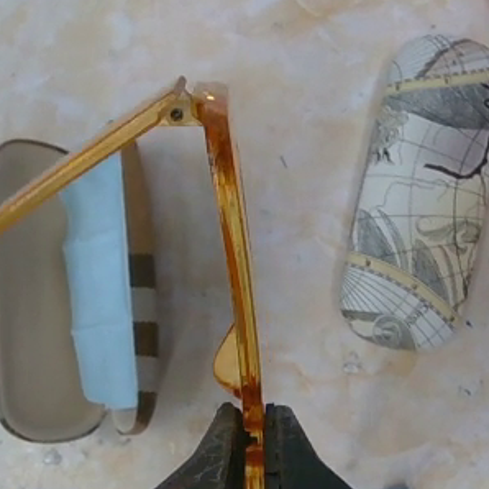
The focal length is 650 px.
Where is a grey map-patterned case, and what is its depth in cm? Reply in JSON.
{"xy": [437, 130], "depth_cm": 30.4}
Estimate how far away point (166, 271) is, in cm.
35.7
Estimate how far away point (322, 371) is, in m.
0.34
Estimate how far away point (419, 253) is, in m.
0.30
